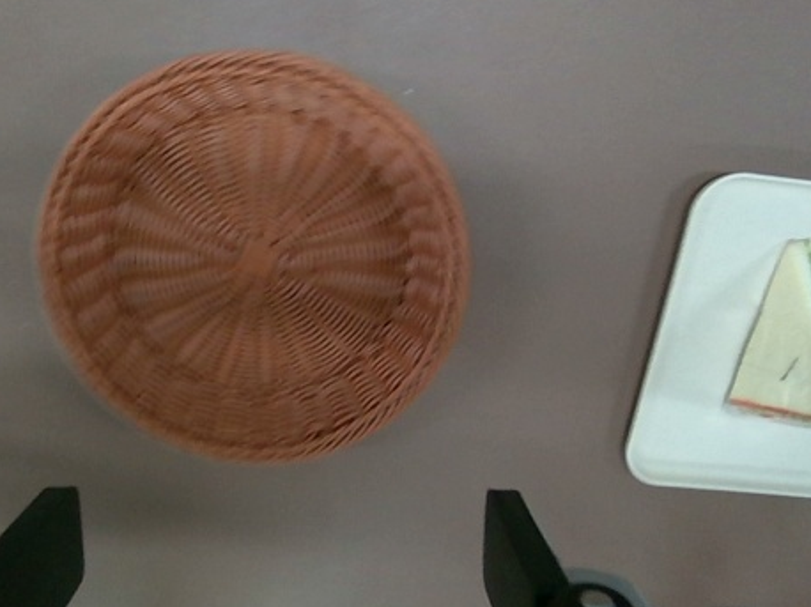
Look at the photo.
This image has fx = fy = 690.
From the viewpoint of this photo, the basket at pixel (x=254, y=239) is 50.8 cm away.
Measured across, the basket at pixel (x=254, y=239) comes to 28.9 cm.
